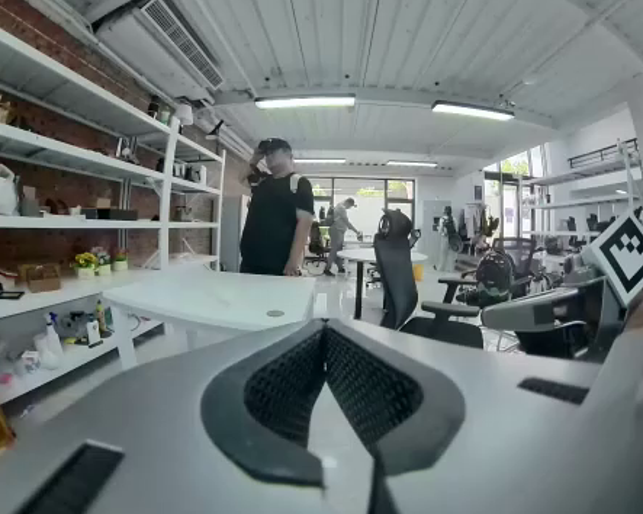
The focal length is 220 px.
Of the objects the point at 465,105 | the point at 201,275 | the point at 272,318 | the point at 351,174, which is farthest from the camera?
the point at 351,174

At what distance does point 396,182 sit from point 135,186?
17.865 feet

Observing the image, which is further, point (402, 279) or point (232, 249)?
point (232, 249)

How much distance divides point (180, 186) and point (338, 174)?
4.127 m

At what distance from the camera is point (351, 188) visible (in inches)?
213.22

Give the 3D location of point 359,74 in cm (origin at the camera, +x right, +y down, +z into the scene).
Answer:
(46.8, -216.0, 203.2)

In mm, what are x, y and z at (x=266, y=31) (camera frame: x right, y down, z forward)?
(-537, -2104, 1358)

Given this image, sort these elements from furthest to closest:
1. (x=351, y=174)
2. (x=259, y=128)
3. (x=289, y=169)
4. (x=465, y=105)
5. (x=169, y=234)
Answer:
1. (x=351, y=174)
2. (x=259, y=128)
3. (x=169, y=234)
4. (x=465, y=105)
5. (x=289, y=169)

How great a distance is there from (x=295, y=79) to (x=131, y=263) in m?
2.884

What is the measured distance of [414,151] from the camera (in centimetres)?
405.3

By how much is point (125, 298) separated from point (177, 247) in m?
2.401

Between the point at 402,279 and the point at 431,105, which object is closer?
the point at 402,279

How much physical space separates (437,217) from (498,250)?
13.277ft

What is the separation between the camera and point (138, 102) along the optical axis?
152.6 centimetres

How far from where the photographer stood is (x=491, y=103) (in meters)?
2.156

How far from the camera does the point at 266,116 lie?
3.121m

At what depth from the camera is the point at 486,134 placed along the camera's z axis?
3140 millimetres

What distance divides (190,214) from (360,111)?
290.3 cm

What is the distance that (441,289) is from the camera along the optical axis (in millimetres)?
3426

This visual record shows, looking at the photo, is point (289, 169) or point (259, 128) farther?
point (259, 128)

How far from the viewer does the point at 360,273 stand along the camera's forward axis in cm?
242.7

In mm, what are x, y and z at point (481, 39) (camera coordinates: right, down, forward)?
(1600, -2014, 1176)

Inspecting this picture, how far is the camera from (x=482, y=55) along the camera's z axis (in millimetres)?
1381
